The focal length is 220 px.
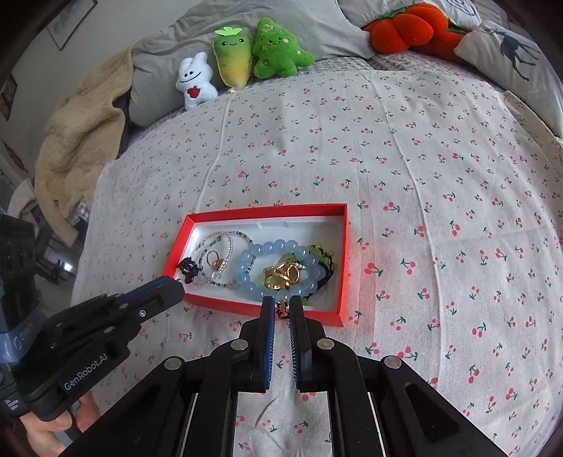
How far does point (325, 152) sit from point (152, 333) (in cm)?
34.1

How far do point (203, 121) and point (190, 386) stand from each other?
478 mm

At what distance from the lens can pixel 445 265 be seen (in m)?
0.167

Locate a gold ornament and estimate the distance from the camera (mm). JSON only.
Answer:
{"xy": [282, 274], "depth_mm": 177}

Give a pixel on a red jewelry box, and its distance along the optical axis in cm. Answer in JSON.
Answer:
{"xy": [225, 305], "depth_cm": 17.9}

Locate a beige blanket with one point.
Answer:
(81, 141)

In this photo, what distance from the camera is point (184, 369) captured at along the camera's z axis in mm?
65

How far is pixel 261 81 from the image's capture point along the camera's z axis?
0.473 metres

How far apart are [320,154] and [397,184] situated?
0.115 m

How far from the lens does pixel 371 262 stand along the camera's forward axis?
198 millimetres

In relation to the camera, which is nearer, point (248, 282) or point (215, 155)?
point (248, 282)

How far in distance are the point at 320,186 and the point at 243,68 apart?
0.483 metres

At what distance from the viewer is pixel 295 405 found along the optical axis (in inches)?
6.14

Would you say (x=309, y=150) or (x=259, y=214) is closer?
(x=259, y=214)

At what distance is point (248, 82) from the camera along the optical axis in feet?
1.610

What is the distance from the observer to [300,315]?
10.0cm

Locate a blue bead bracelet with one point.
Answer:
(246,260)

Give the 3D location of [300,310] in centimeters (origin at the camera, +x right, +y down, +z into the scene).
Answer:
(0.9, 3.1, 10.4)

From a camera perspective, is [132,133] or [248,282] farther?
[132,133]

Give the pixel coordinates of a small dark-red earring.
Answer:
(282, 311)

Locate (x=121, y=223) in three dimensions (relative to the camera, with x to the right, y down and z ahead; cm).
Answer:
(-35.6, -5.4, 38.4)

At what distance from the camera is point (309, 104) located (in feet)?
1.044
